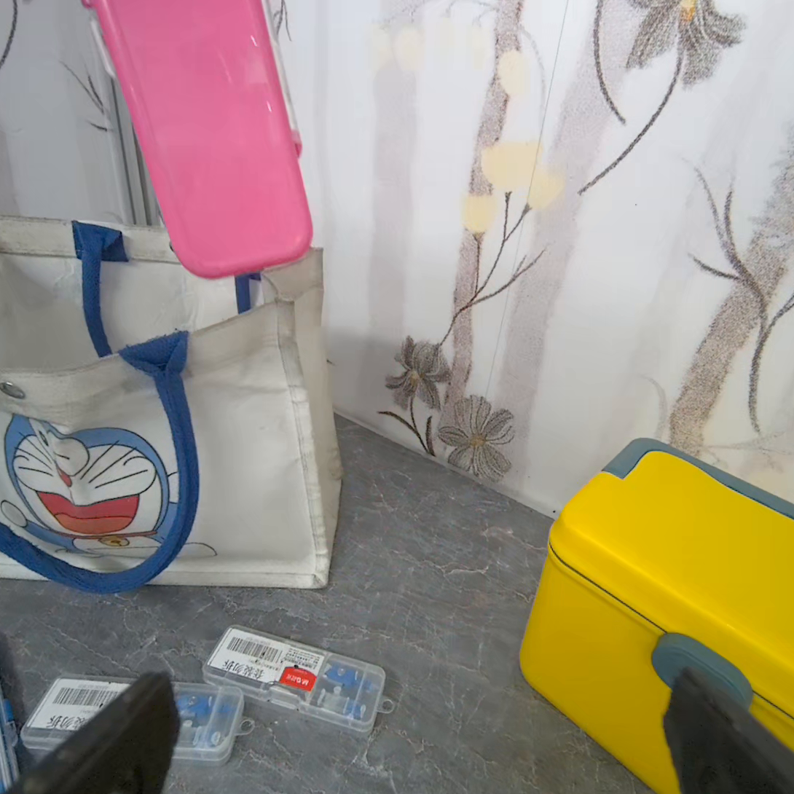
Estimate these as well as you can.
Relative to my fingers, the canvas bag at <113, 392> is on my left.
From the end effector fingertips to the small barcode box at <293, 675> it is 28.9 cm.
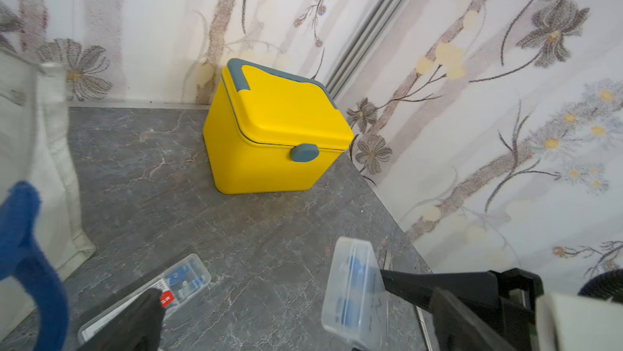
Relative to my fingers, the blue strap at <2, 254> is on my left.
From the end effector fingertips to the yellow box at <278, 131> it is 27.3 cm.
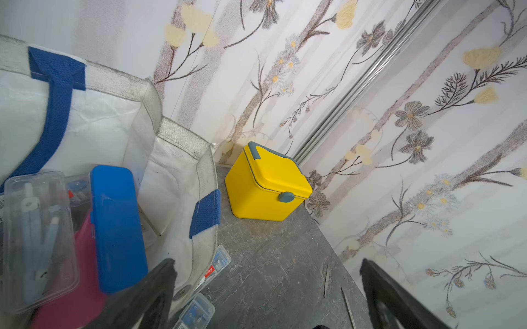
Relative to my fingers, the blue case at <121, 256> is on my left.
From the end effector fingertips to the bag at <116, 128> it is 27.5 cm.
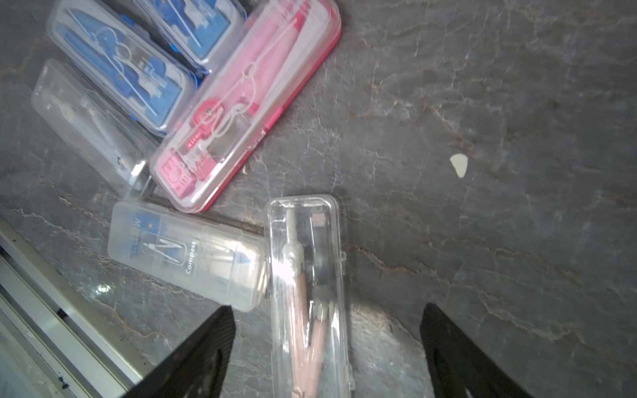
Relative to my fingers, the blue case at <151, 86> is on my left.
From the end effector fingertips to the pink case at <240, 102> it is 12.9 cm.
